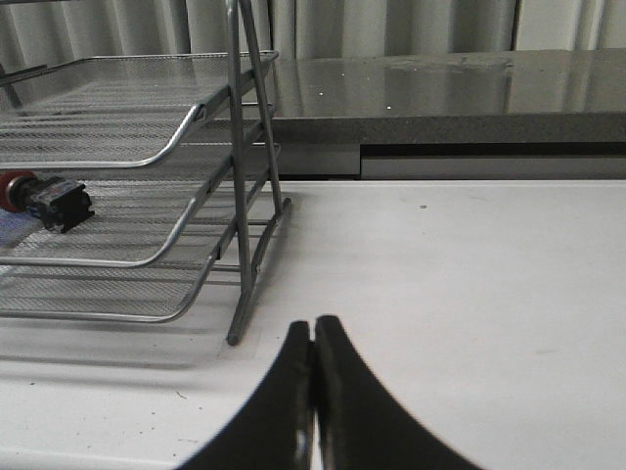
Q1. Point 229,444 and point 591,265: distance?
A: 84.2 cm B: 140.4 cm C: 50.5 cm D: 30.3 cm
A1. C

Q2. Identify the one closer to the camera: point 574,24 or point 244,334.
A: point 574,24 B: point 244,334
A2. B

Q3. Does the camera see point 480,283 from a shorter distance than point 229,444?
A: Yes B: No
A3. B

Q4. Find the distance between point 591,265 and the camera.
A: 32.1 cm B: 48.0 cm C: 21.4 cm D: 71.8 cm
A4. B

